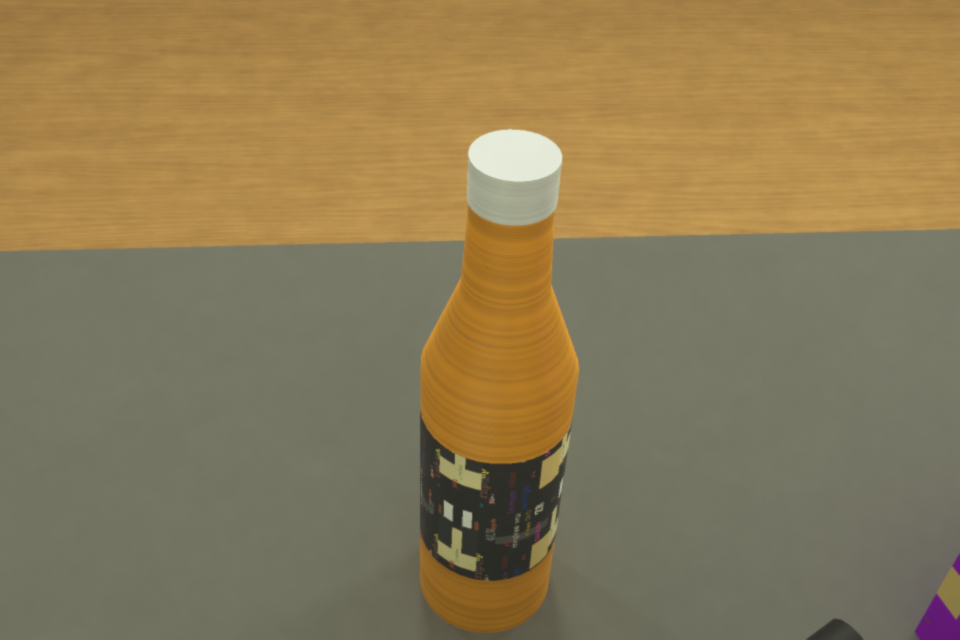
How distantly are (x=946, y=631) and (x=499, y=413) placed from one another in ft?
0.764

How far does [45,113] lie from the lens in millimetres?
1905

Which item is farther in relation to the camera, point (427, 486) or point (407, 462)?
point (407, 462)

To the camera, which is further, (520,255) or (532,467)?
(532,467)

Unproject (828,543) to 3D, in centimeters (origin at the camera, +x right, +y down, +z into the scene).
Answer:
(16.9, 10.9, 51.4)

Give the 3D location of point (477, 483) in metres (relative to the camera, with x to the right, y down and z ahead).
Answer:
(-0.001, 0.062, 0.401)

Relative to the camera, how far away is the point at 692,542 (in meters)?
0.511

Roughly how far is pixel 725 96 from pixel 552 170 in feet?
5.965

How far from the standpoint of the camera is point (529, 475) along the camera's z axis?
401 millimetres

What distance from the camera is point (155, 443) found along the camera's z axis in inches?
21.40

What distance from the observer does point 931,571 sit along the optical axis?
1.653 feet

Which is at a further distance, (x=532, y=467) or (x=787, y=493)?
(x=787, y=493)

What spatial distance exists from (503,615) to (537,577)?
2.4cm

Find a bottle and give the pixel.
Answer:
(497, 397)

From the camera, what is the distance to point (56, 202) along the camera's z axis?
1.707 meters

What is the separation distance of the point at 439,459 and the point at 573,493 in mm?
144

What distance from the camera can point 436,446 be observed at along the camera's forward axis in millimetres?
402

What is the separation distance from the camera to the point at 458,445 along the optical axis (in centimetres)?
39.2
